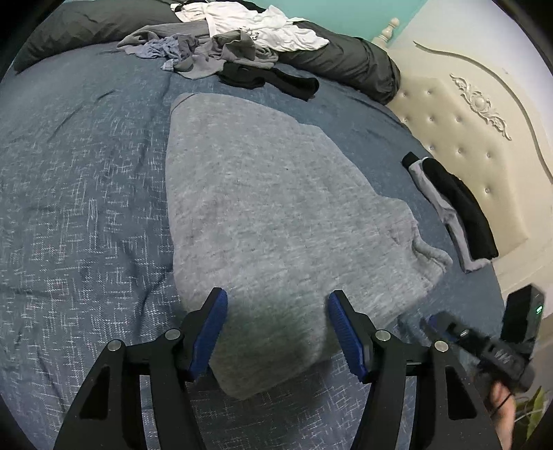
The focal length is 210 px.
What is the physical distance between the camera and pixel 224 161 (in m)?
0.178

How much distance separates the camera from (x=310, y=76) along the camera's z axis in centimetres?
65.6

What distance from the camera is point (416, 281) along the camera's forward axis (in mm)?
163

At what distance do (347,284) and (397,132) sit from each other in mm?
838

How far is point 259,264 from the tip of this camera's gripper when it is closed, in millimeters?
22

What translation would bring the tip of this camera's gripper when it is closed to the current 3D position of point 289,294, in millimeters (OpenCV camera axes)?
(8, 2, 3)

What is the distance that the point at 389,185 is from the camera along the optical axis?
0.407 meters

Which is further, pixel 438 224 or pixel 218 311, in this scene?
pixel 438 224

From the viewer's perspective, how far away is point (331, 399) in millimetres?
150

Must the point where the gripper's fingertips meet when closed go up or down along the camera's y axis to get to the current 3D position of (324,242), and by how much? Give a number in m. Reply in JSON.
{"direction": "up", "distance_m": 0.031}

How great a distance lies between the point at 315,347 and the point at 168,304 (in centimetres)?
11.2

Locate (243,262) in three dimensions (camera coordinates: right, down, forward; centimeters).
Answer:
(-2.2, 1.6, 13.7)

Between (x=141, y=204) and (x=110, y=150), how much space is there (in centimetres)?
9.5

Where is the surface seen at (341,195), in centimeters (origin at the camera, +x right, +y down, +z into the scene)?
(6.4, -4.2, 20.6)

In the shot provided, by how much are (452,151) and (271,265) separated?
3.120 feet

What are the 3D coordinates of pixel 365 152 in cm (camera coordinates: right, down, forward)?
(20.5, -19.7, 44.1)

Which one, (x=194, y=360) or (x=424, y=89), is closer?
(x=194, y=360)

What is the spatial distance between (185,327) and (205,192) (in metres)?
0.107

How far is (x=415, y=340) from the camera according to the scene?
22.1cm

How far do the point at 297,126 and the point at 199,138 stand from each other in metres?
0.137

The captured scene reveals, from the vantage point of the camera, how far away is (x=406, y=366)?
2.35 inches

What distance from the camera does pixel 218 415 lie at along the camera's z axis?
11.4 centimetres

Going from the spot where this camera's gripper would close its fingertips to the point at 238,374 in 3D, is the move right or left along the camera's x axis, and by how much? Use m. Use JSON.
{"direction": "left", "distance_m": 0.024}

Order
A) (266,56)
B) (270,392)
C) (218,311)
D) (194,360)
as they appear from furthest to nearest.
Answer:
(266,56) → (270,392) → (218,311) → (194,360)

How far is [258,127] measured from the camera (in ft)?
0.742

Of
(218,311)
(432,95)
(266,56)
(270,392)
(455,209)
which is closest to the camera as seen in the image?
(218,311)

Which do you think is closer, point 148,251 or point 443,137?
point 148,251
